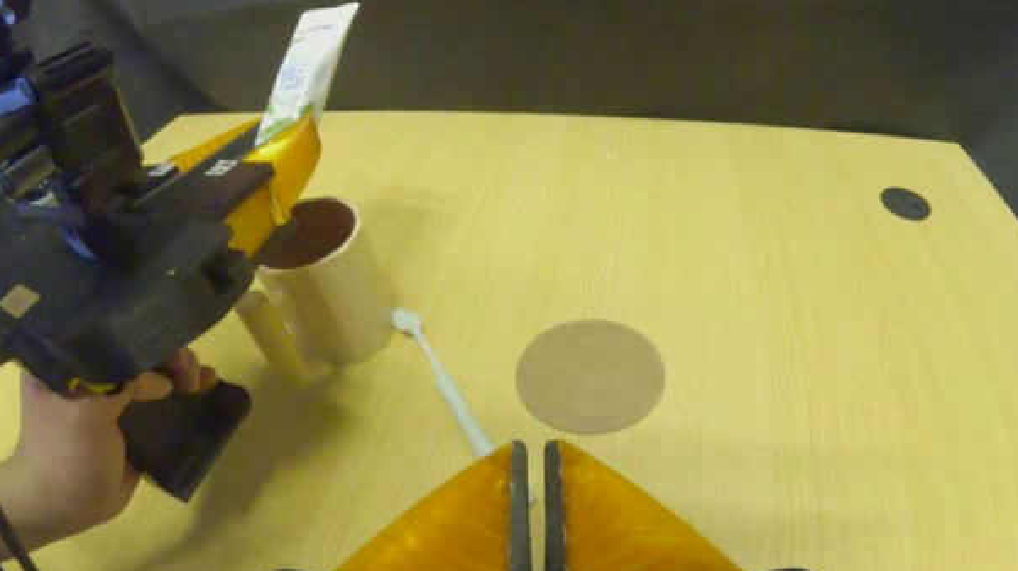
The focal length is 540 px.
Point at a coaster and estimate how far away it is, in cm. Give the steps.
Pixel: (589, 375)
Opposite edges: (516, 377), (665, 377)
Apparent span = 665 - 516 = 149 px
Actual span ≈ 9.3 cm
Distance from the camera = focal length * actual span / apparent span = 540 * 9.3 / 149 = 33.7 cm
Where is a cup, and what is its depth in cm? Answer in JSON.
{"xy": [322, 276], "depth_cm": 28.8}
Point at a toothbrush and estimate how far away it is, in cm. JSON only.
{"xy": [445, 387], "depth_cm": 32.3}
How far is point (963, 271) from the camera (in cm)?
35.6
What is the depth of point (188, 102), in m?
0.70
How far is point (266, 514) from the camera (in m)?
0.24
